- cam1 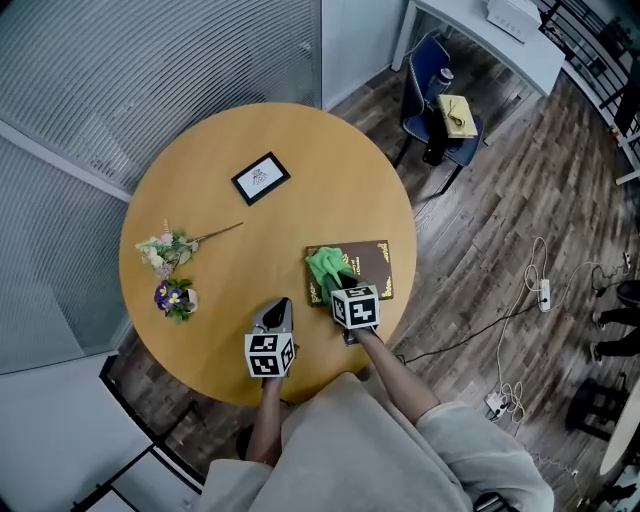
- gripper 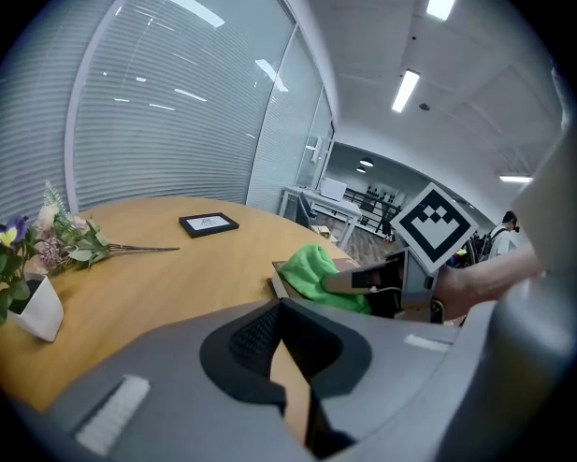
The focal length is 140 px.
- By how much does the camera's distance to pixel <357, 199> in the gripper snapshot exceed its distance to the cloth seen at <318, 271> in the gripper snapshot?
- 399.7 centimeters.
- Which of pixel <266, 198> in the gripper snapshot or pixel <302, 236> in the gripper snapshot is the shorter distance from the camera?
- Pixel <302, 236> in the gripper snapshot.
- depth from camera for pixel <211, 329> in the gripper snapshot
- 5.9 centimeters.
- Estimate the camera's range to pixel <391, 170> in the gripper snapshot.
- 364.6 centimeters.
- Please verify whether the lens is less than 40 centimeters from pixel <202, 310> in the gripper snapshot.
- Yes.
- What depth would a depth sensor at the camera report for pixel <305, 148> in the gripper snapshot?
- 191.2 centimeters.
